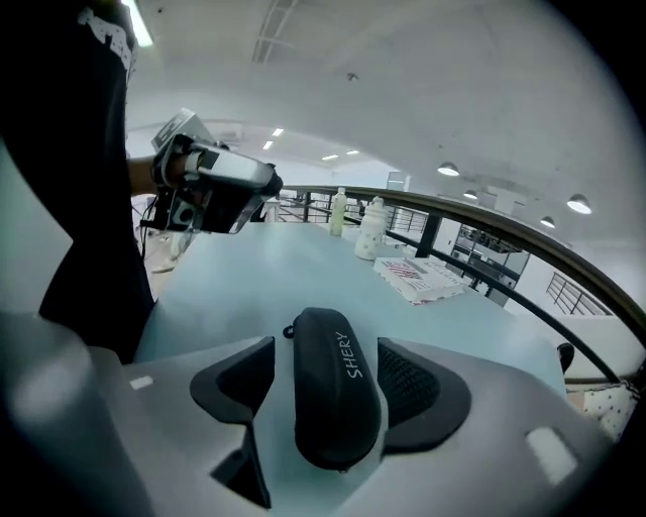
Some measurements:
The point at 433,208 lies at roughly 57.8 centimetres from the camera.
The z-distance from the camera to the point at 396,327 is 23.6 centimetres.
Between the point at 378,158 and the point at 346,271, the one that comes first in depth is the point at 346,271.
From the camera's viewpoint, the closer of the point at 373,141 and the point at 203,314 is the point at 203,314.
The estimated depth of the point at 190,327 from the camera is 17.5 centimetres.
